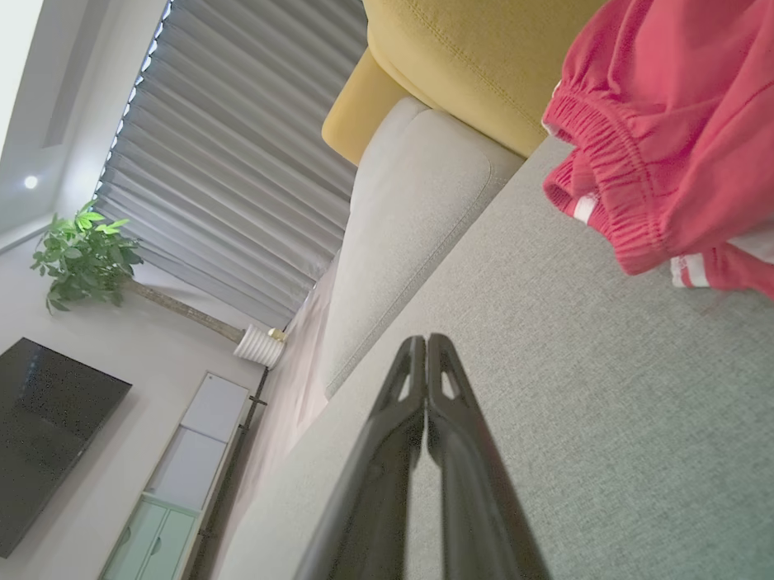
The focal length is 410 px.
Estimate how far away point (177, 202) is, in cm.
372.9
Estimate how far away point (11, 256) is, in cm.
301.5
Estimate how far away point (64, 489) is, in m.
2.17
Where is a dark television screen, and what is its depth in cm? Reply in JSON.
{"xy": [1, 449], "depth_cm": 208.6}
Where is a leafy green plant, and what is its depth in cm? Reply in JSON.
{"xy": [82, 254], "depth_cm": 301.1}
